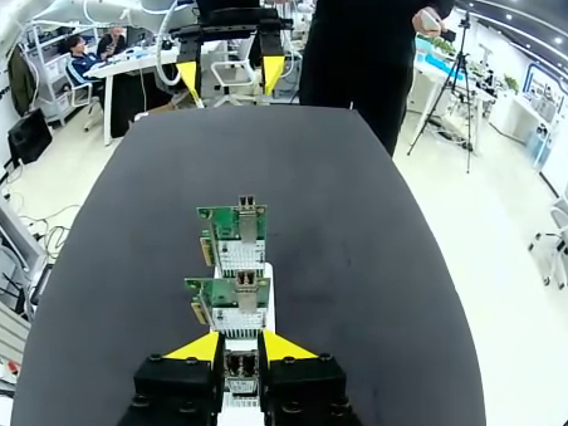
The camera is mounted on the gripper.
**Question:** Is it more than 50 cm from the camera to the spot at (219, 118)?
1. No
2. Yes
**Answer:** 2.

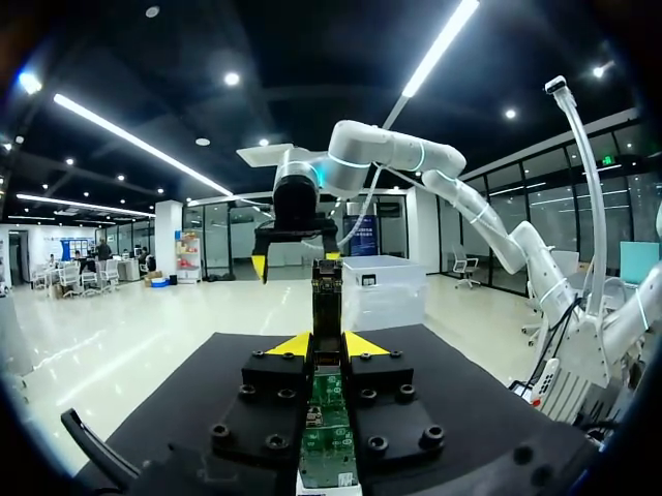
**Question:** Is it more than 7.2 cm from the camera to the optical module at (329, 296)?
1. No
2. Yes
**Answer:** 2.

